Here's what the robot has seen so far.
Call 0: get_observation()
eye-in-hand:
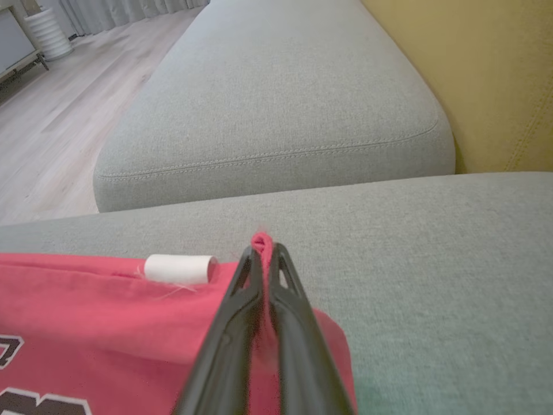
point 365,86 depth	43.1 centimetres
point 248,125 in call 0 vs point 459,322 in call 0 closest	point 459,322 in call 0
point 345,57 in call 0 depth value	50.0 centimetres
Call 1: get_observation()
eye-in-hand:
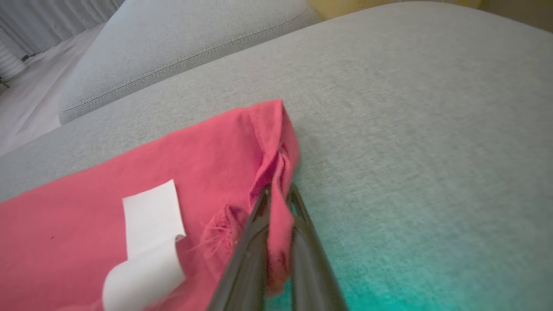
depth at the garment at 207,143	11.5 centimetres
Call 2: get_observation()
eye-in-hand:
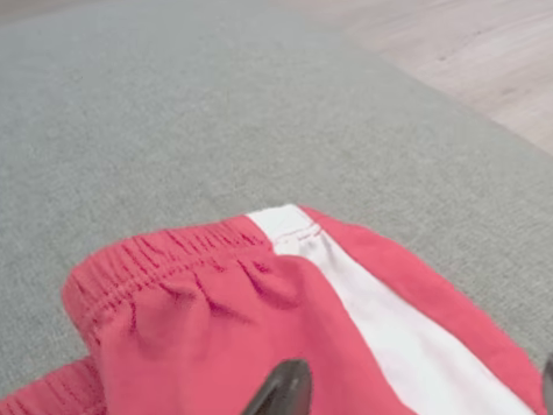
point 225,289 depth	15.6 centimetres
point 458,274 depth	21.9 centimetres
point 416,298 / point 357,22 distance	124.3 centimetres
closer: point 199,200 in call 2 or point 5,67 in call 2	point 199,200 in call 2
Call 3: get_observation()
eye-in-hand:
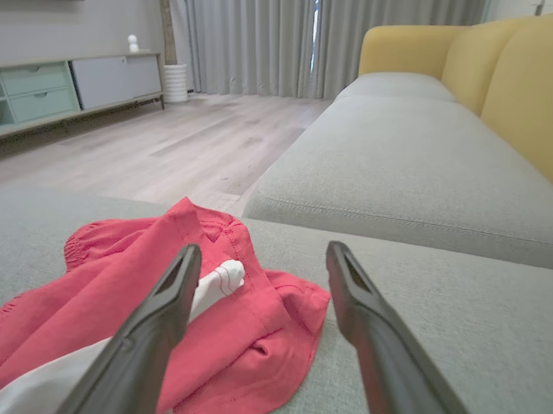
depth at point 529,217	46.3 centimetres
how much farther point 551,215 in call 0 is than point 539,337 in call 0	6.9 centimetres
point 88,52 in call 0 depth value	246.2 centimetres
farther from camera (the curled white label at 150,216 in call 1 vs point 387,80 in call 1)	point 387,80 in call 1
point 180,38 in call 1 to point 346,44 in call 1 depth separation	18.1 centimetres
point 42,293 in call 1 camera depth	9.0 centimetres
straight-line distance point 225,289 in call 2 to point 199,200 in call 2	12.3 centimetres
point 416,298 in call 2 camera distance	16.3 centimetres
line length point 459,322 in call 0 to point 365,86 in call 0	36.1 centimetres
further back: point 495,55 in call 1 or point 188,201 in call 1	point 495,55 in call 1
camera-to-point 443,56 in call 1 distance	15.6 centimetres
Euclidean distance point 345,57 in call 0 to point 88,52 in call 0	285.5 centimetres
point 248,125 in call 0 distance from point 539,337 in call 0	36.7 centimetres
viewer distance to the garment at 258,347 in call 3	18.0 centimetres
